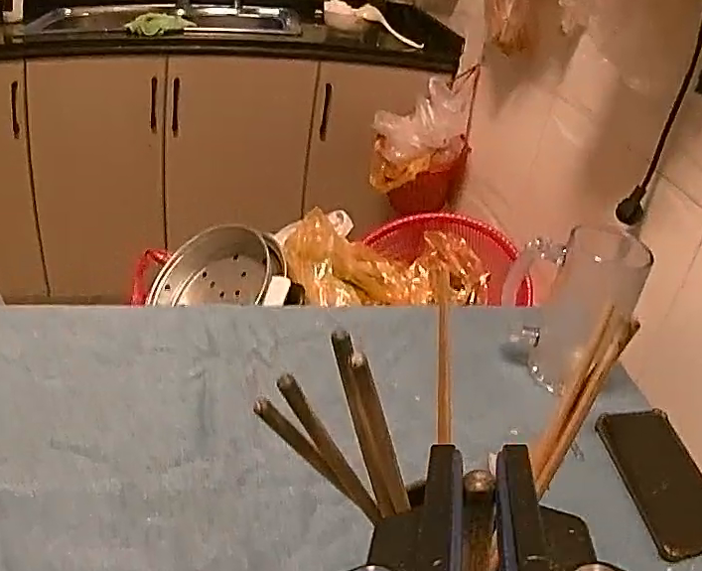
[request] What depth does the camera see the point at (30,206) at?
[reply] 144.5 cm
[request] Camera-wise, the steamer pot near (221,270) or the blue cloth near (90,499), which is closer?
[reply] the blue cloth
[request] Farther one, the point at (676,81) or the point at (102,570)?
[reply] the point at (676,81)
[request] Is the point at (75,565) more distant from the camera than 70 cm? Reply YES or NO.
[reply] NO
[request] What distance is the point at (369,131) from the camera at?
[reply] 149.1 cm
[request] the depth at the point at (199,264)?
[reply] 97.2 cm
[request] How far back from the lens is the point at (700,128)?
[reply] 61.5 cm
